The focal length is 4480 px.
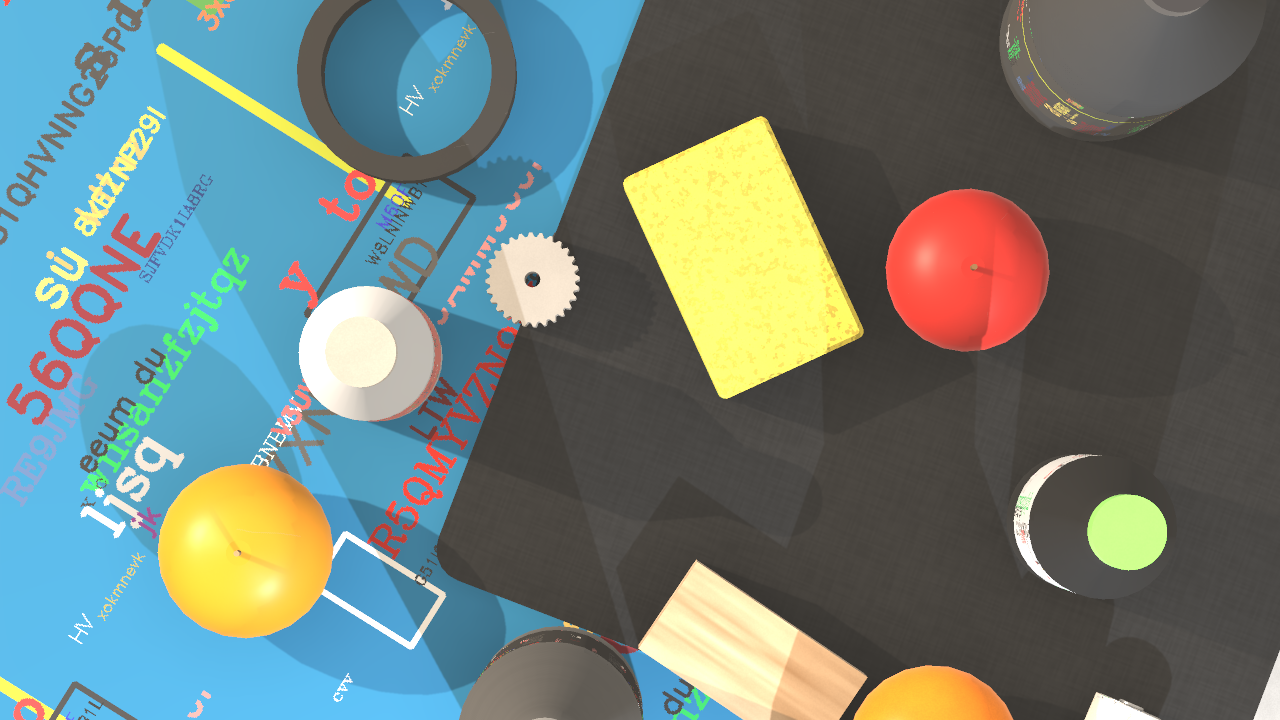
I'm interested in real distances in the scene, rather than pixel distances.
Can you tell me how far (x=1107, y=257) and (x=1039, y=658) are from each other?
0.18m

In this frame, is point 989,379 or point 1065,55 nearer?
point 1065,55

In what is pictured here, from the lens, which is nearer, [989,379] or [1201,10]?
[1201,10]

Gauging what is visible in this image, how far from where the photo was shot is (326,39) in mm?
1994

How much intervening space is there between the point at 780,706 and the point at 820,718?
0.060 ft

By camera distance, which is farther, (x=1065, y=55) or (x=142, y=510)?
(x=142, y=510)

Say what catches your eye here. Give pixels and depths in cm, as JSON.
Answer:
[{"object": "gear", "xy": [527, 263], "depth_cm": 199.0}, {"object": "sponge", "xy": [743, 257], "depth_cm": 197.9}]

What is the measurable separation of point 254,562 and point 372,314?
124mm

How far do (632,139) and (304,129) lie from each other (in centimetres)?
14.8

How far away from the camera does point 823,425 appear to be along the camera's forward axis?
79.23 inches

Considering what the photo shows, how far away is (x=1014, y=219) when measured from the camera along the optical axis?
1960 mm

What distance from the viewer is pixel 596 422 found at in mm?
2012

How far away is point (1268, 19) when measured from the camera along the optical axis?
2.02 metres

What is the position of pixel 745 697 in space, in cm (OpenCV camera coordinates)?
(4.6, 14.9, 197.4)

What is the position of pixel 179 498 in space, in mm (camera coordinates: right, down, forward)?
(-202, 61, 1968)

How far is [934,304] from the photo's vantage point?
195.3 cm

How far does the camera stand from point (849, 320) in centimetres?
197.9

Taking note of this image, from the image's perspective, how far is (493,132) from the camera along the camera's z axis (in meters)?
1.99
